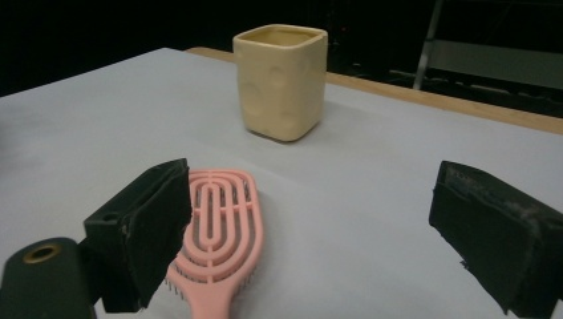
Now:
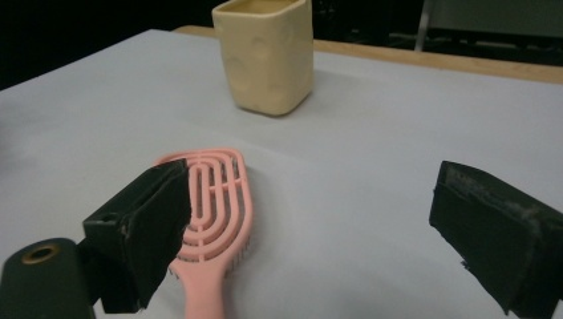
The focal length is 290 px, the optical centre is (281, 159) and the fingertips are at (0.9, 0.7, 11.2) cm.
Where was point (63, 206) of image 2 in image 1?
[65, 211]
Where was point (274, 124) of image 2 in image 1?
[283, 149]
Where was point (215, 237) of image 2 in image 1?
[225, 259]
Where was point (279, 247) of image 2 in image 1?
[285, 274]
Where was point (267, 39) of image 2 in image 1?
[284, 69]
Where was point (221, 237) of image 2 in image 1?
[230, 259]
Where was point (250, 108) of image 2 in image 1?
[260, 132]
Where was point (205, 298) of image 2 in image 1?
out of view
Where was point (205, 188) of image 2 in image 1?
[216, 208]
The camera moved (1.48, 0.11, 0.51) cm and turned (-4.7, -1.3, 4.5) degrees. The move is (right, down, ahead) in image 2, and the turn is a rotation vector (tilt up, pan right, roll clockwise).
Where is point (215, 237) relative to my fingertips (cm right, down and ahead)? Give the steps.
Same point in image 1: (225, 259)
Lens distortion: small
Without the rotation = (225, 259) rotated by (4.7, 1.3, -4.5) degrees = (240, 236)
Shift in x = 240 − 215 = 25 px
Pixels from centre = 240 − 281 = -41 px
Depth = (focal length × move right − pixels from centre × move ahead) ÷ shift = (290 × 1.48 − (-41) × 0.51) ÷ 25 = (429.2 − (-20.91)) ÷ 25 = 450.11 ÷ 25 = 18.0 cm
Right of the camera = (x − centre x) × depth ÷ focal length = (215 − 281) × 18.0 ÷ 290 = -4.1 cm
Down from the camera = (y − centre y) × depth ÷ focal length = (237 − 159) × 18.0 ÷ 290 = 4.8 cm
From the fingertips = (right, down, depth) − fingertips = (-4.1, 4.8, 18.0) − (0.9, 0.7, 11.2) = (-5.0, 4.1, 6.8) cm
Would closing now pinch that exact spot? no
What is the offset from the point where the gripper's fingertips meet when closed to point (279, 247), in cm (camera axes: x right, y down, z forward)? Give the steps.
Same point in image 1: (285, 274)
Lens distortion: small
Without the rotation = (285, 274) rotated by (4.7, 1.3, -4.5) degrees = (299, 246)
Shift in x = 299 − 279 = 20 px
Pixels from centre = 299 − 281 = 18 px
Depth = (focal length × move right − pixels from centre × move ahead) ÷ shift = (290 × 1.48 − 18 × 0.51) ÷ 20 = (429.2 − 9.18) ÷ 20 = 420.02 ÷ 20 = 21.0 cm
Right of the camera = (x − centre x) × depth ÷ focal length = (279 − 281) × 21.0 ÷ 290 = -0.1 cm
Down from the camera = (y − centre y) × depth ÷ focal length = (247 − 159) × 21.0 ÷ 290 = 6.4 cm
From the fingertips = (right, down, depth) − fingertips = (-0.1, 6.4, 21.0) − (0.9, 0.7, 11.2) = (-1.0, 5.7, 9.8) cm
Would closing now pinch that exact spot? no
